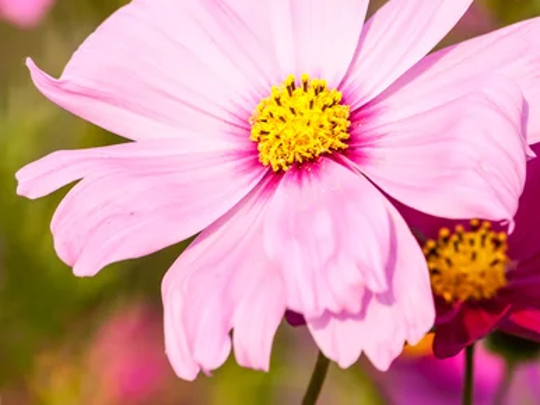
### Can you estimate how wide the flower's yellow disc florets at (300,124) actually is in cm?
1.3 cm

